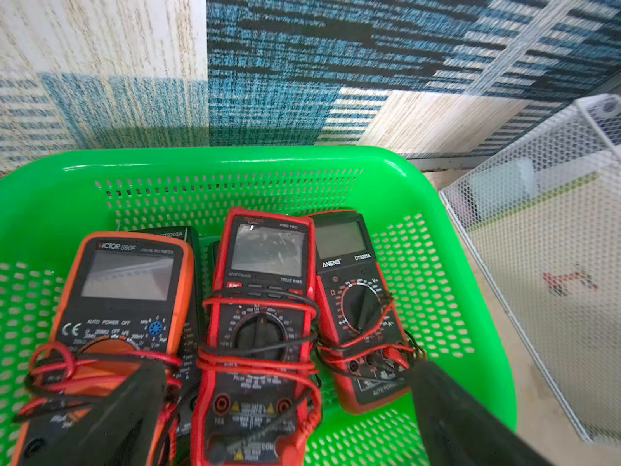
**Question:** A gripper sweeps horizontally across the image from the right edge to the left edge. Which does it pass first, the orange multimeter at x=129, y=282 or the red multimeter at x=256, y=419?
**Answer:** the red multimeter

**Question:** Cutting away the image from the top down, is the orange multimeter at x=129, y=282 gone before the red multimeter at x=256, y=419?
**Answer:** yes

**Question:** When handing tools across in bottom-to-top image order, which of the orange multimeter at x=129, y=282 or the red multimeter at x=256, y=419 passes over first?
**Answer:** the red multimeter

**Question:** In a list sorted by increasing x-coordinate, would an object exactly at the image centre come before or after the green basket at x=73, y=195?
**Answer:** after

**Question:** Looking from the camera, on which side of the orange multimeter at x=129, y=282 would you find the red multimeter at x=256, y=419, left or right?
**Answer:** right

